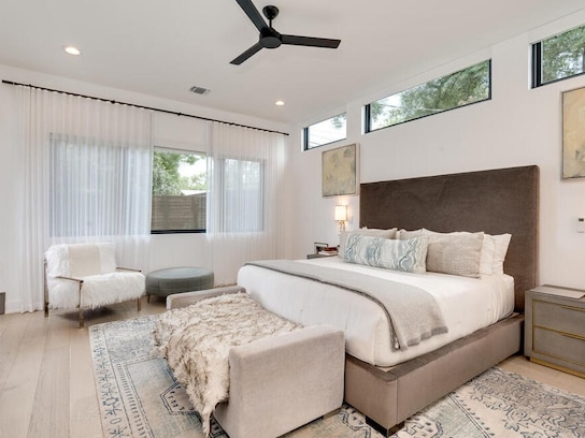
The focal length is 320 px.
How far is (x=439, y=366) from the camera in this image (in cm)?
202

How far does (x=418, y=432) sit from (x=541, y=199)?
2395mm

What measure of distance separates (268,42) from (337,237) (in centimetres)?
333

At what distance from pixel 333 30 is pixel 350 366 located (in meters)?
2.85

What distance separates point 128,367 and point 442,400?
229 centimetres

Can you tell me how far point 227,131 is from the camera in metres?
5.26

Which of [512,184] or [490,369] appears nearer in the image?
[490,369]

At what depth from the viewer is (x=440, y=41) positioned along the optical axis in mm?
3170

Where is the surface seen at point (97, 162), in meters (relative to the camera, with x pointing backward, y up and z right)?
(-4.16, 0.75, -2.60)

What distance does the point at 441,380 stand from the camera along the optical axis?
205 centimetres

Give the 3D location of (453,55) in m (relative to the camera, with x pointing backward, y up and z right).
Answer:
(-3.46, 1.79, 1.75)

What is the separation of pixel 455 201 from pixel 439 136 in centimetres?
82

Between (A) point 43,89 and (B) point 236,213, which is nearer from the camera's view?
(A) point 43,89

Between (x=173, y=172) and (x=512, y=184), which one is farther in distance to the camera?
(x=173, y=172)

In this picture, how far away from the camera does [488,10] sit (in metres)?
2.68

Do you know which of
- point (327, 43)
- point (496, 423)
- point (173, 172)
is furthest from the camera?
point (173, 172)

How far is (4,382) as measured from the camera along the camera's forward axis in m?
2.27

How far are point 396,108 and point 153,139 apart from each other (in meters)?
3.50

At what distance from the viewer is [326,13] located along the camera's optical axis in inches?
106

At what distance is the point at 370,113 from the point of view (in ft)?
15.4

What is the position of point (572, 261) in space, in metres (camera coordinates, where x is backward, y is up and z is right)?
(-2.82, -0.36, 2.42)

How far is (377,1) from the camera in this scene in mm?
2556

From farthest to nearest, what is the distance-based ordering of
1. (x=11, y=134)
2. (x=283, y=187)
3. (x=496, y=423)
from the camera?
(x=283, y=187) → (x=11, y=134) → (x=496, y=423)
